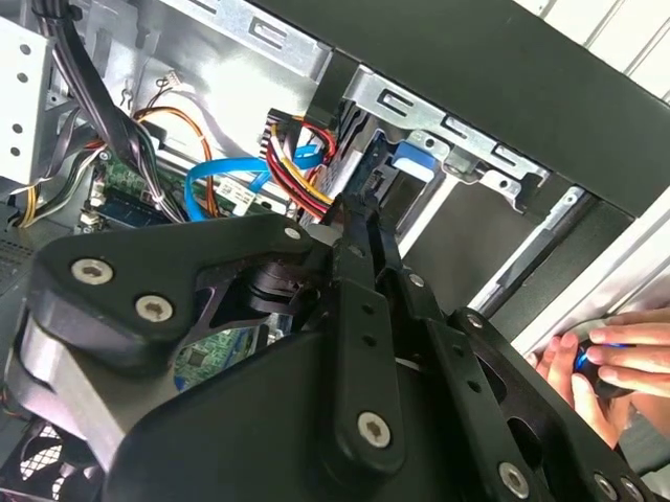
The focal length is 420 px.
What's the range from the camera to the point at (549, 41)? 5.0 in.
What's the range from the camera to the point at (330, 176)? 8.0 in.
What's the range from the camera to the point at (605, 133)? 5.6 in.
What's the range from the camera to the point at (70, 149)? 10.2 in.
